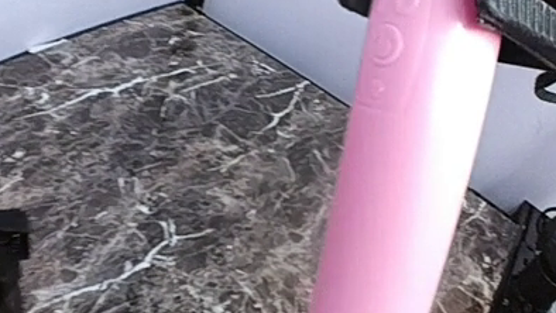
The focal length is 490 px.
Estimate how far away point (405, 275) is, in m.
0.114
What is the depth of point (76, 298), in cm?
38.9
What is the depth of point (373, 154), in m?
0.111
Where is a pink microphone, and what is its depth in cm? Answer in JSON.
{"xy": [428, 66], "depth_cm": 10.3}
